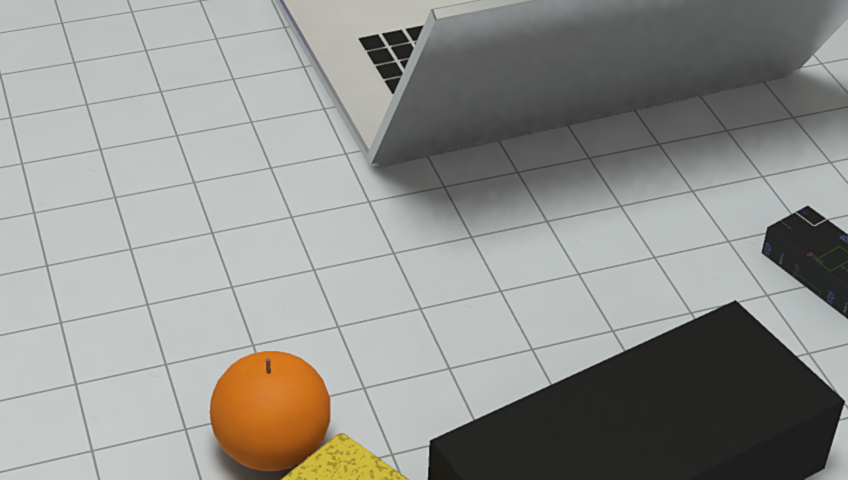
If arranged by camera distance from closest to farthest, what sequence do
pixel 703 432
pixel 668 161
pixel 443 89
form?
pixel 703 432
pixel 443 89
pixel 668 161

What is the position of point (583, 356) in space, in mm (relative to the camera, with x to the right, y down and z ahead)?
(98, 71, 971)

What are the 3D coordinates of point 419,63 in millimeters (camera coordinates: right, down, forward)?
(-3, -106, 950)

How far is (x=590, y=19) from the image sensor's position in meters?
0.969

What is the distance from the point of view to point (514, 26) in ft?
3.091

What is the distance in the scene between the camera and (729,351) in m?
0.895

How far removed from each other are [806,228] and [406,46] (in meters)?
0.335

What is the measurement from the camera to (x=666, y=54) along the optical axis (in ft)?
3.510

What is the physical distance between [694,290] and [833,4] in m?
0.228

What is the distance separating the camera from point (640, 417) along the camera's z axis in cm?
85.6

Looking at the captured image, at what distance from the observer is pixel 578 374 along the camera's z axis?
878 mm

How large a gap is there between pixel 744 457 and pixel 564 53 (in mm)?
298

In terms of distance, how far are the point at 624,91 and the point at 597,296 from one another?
17.7 centimetres

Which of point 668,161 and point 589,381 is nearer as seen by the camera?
point 589,381

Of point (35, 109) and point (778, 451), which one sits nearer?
point (778, 451)

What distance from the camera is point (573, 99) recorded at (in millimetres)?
1097

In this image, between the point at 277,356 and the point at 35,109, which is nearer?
the point at 277,356

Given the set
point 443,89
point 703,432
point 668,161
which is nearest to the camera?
point 703,432

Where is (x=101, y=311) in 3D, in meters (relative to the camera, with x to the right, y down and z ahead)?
(-0.201, 0.044, 0.988)

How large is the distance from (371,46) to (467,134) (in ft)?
0.440

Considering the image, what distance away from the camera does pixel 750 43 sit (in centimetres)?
110.2

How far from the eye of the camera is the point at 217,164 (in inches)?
43.22

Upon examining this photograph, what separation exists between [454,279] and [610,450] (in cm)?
21.5
